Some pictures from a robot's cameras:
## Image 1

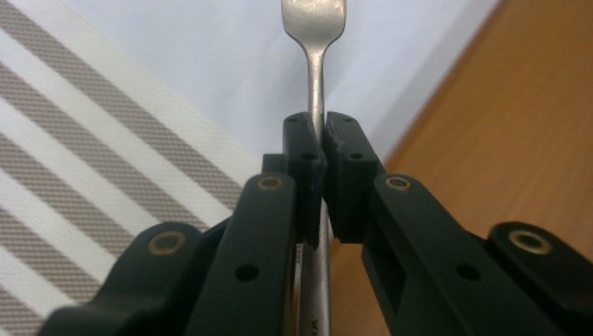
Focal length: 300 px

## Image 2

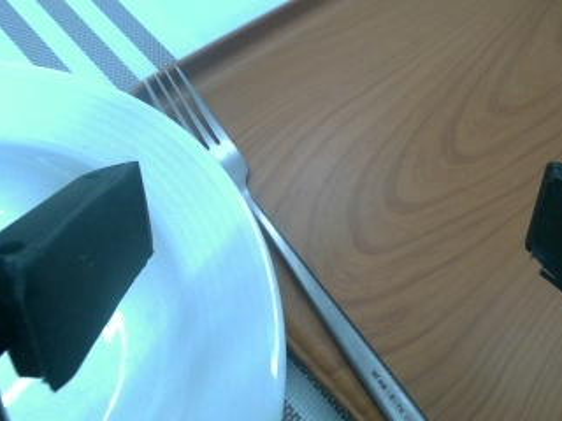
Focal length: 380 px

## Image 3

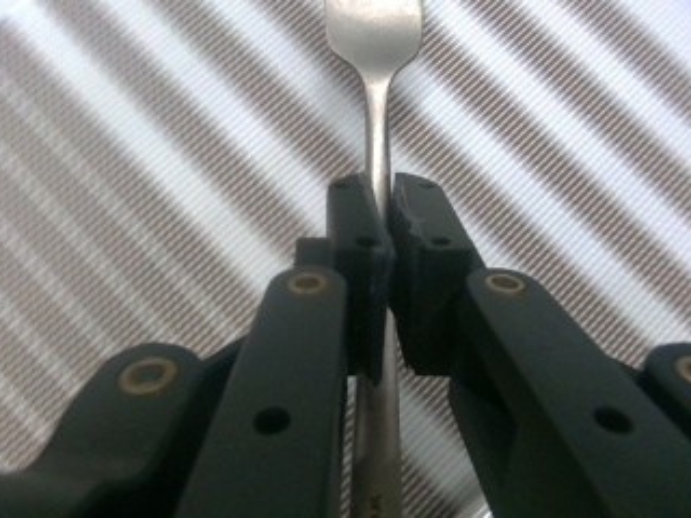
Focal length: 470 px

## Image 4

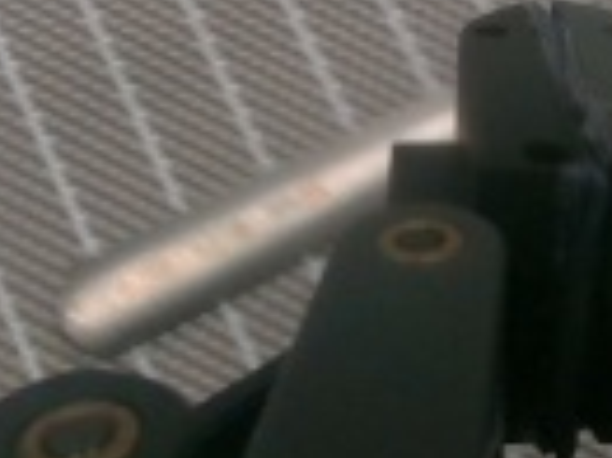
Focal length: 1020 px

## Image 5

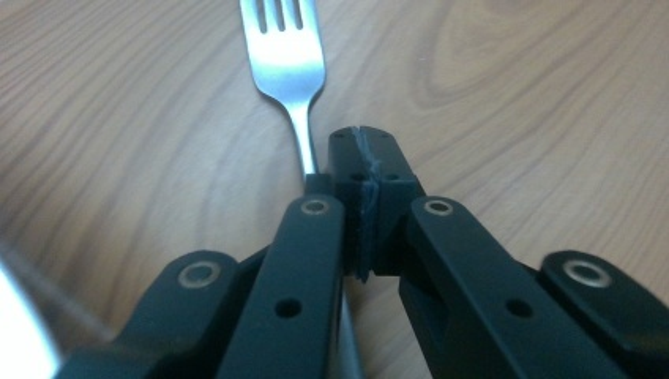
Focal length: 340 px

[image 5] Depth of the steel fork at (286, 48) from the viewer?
111 millimetres, roughly.
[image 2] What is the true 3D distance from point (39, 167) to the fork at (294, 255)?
I'd say 106 millimetres.
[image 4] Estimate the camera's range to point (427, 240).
I'd estimate 82 millimetres.
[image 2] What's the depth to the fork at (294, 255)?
Estimated at 165 millimetres.
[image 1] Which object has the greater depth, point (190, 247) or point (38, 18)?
Point (38, 18) is farther.
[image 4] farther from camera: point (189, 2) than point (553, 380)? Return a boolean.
true
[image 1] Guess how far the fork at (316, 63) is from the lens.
115 millimetres or so.
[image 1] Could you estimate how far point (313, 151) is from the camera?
Somewhere near 88 millimetres.
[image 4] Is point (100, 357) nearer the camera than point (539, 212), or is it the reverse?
Should be point (539, 212).
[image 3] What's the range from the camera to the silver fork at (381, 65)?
Around 119 millimetres.
